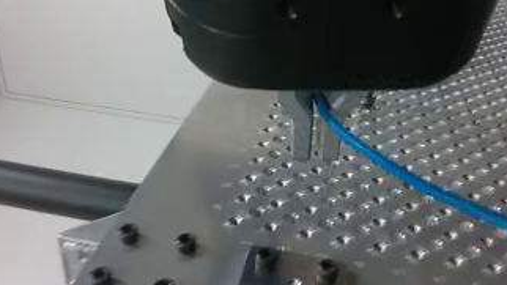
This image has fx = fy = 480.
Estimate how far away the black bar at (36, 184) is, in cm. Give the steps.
Actual span ≈ 2.9 cm
Edges: (32, 210), (39, 167)
Span in the image = √((39 − 32)² + (210 − 167)²) = 44 px
Distance = focal length × actual span / span in the image = 480 × 2.9 / 44 = 31.6 cm
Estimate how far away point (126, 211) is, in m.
0.265
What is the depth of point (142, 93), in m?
1.560
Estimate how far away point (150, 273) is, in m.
0.231
